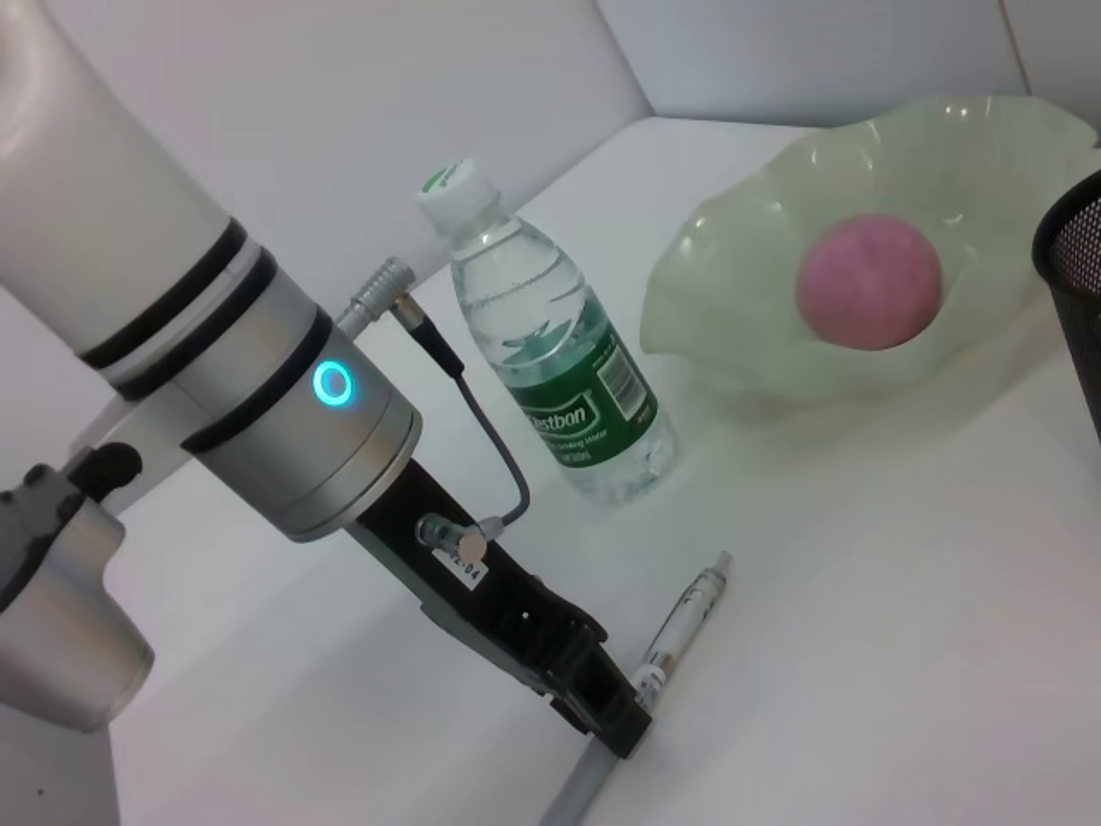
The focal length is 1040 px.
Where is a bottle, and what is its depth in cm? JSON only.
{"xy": [544, 334], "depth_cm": 46.4}
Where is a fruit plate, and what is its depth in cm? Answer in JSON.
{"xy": [972, 171], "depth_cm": 52.9}
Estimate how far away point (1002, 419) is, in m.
0.43
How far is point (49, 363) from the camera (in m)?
0.81
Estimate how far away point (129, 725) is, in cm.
58.8
